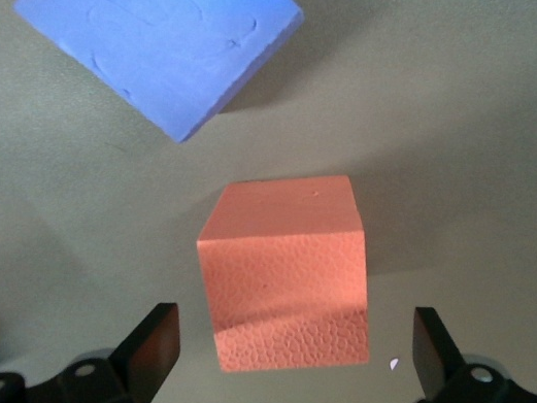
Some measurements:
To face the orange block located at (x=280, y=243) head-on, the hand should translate 0.004 m to the left and 0.040 m up.
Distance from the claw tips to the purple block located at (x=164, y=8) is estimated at 0.126 m.
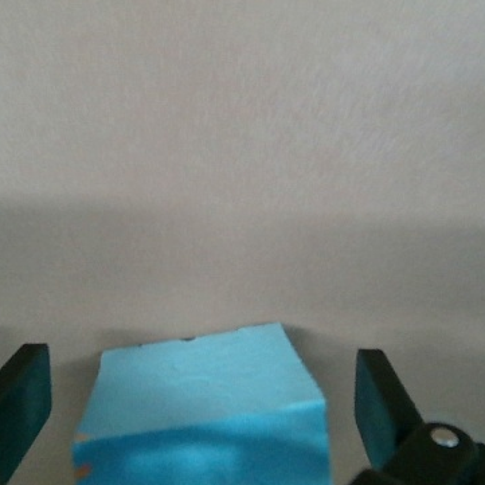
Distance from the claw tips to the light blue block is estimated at 0.035 m.
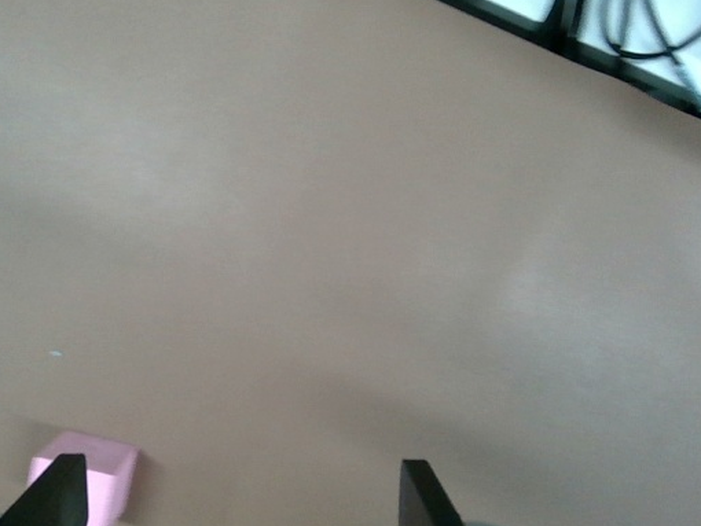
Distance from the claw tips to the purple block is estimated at 0.316 m.
